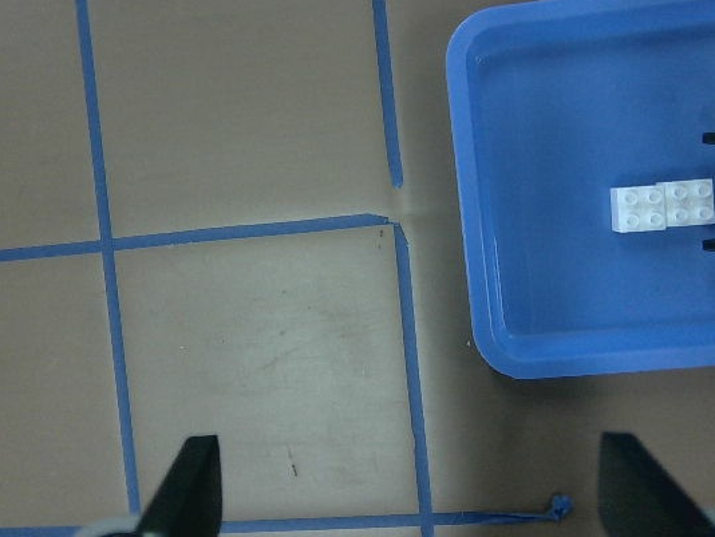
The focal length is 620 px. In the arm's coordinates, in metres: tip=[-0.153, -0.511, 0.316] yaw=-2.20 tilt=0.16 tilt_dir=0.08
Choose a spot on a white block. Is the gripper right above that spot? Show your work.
White block: at (636, 205)
Spot straight below the gripper: (427, 294)
Error right in the image ≈ 0.148 m
Error up in the image ≈ 0.065 m
Image right, in the arm's axes = (cos(yaw), sin(yaw)) = (cos(-2.20), sin(-2.20)) = (-0.589, -0.808)
Image up, in the arm's axes = (-sin(yaw), cos(yaw)) = (0.808, -0.589)
Move = error right · image right + error up · image up = 0.148 · (-0.589, -0.808) + 0.065 · (0.808, -0.589) = (-0.035, -0.158) m
Goal = tip + move = (-0.153, -0.511) + (-0.035, -0.158) = (-0.188, -0.669) m
Length of the move = √((-0.035)² + (-0.158)²) = 0.162 m
Lined up (within 0.02 m)? 0.162 ≥ 0.02, so no
